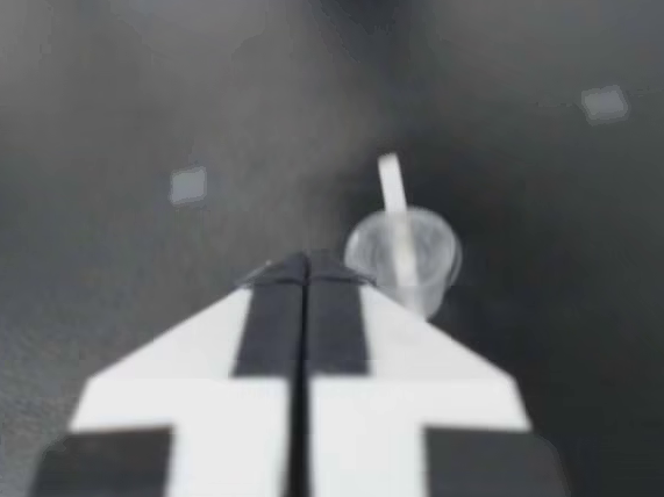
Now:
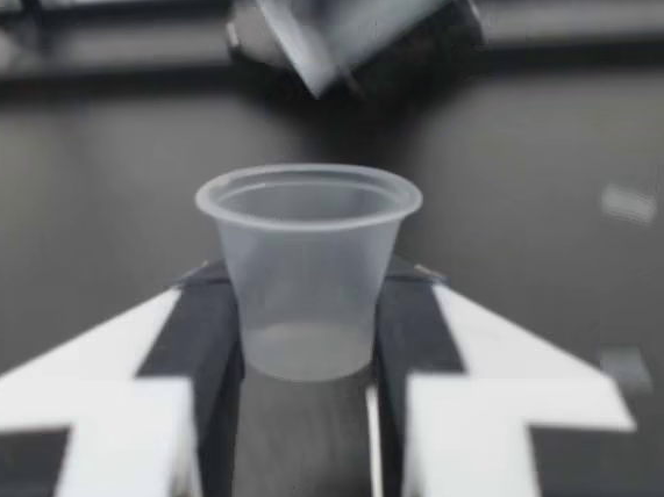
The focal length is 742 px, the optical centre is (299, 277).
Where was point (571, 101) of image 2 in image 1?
out of view
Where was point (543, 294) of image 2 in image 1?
[531, 54]
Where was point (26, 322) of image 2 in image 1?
[81, 159]
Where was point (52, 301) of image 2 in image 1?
[99, 137]
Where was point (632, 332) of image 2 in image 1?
[612, 76]
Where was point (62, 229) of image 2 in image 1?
[90, 70]
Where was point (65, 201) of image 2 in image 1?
[86, 43]
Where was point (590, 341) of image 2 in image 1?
[574, 91]
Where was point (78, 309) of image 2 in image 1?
[123, 140]
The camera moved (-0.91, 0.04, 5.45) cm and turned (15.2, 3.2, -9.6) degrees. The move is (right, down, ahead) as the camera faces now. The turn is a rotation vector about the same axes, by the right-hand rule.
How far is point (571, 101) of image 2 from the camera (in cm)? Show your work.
Match in image 1: out of view, so can't triangulate
Estimated depth ≈ 53.1 cm
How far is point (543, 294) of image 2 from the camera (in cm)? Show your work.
Match in image 1: (531, 54)
Lens distortion: small
With the camera's turn undone = (531, 54) rotated by (-15.2, -3.2, 9.6) degrees = (495, 294)
Shift in x = 495 − 543 = -48 px
Pixels from centre = 495 − 299 = 196 px
Depth = (focal length × move right − pixels from centre × move ahead) ÷ shift = (742 × (-0.91) − 196 × 5.45) ÷ (-48) = (-675.22 − 1068.2) ÷ (-48) = -1743.42 ÷ (-48) = 36.3 cm
